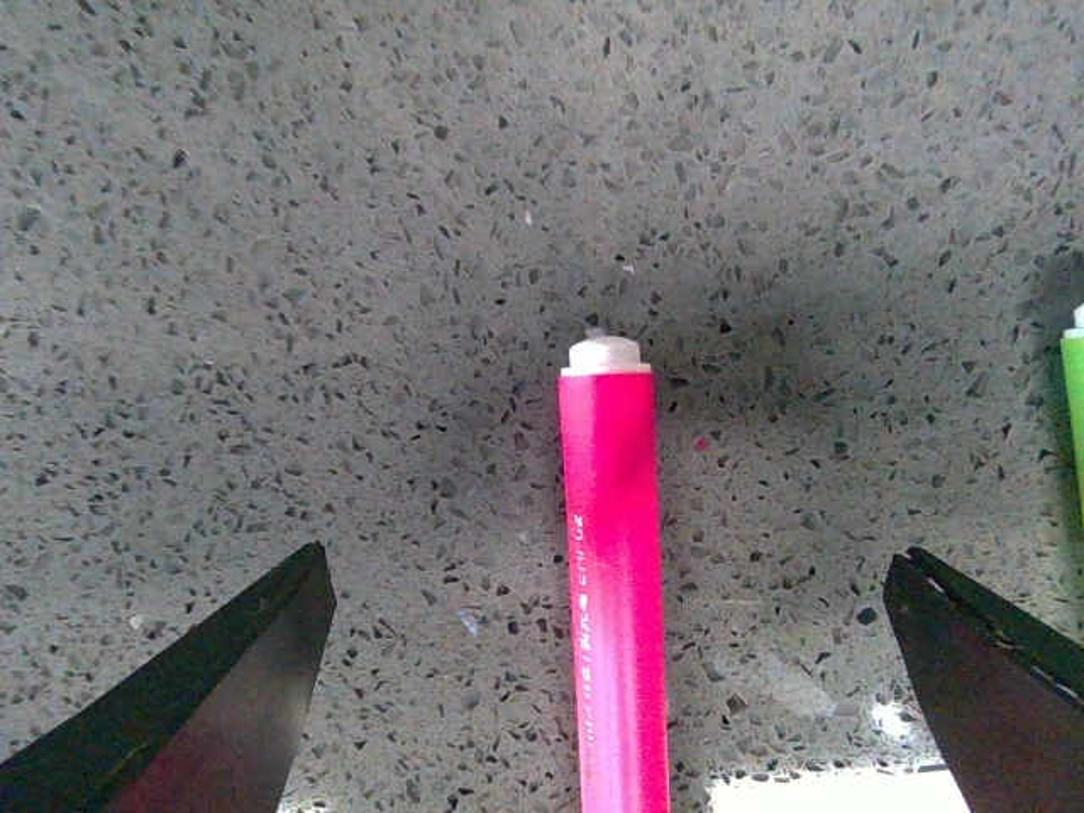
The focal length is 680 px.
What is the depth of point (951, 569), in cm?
9.0
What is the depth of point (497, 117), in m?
0.119
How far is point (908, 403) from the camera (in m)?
0.116
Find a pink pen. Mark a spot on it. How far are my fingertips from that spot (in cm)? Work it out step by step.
Where the fingertips would meet: at (596, 566), depth ≈ 10.0 cm
Pink pen: at (607, 390), depth ≈ 10.7 cm
Forward = object depth - fingertip depth = 10.7 - 10.0 = 0.7 cm
Right of the fingertips ≈ 0.2 cm
Down from the fingertips ≈ -2.6 cm
Straight-line distance = √(forward² + right² + down²) = √(0.7² + 0.2² + (-2.6)²) = 2.7 cm
